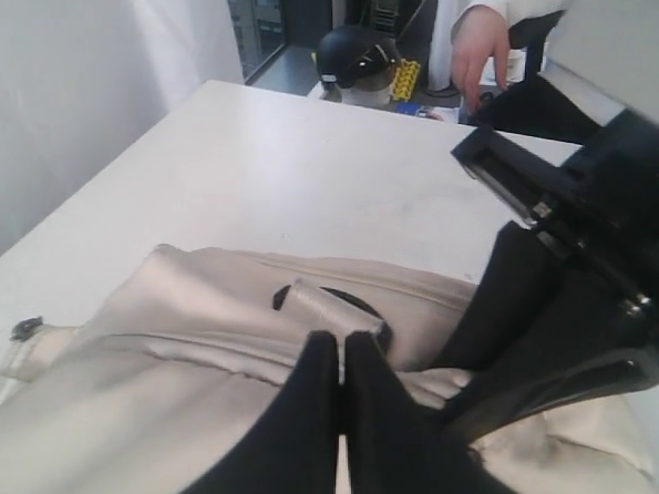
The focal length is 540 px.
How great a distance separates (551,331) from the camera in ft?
0.506

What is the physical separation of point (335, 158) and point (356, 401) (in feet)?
1.848

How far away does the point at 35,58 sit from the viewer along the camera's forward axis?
59.0cm

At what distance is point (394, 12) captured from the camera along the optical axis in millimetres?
2185

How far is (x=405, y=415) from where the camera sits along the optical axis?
83 mm

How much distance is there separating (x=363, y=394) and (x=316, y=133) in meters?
0.616

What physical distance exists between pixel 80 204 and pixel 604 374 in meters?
0.565

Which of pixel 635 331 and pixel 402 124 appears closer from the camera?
pixel 635 331

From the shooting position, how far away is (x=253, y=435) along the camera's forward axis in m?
0.078

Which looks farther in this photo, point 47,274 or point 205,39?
point 205,39

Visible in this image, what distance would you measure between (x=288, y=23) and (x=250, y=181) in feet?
5.858

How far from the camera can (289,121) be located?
27.86 inches

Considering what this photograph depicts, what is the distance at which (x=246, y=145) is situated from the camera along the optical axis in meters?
0.668

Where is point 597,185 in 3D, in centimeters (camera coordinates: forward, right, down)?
(15.8, 7.8, -1.8)

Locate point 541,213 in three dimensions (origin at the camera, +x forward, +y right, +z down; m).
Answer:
(0.168, 0.065, -0.010)

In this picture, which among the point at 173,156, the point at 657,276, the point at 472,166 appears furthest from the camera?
the point at 173,156

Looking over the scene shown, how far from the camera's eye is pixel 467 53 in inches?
31.52

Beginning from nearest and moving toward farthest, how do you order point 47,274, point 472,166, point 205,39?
point 472,166
point 47,274
point 205,39

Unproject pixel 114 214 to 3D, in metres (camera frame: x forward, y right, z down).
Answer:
(0.579, -0.227, -0.035)

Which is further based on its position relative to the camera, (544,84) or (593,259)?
(544,84)

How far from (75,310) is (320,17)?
6.179 ft

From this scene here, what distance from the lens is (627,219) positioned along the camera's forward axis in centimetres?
14.9

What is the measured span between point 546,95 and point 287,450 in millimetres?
948
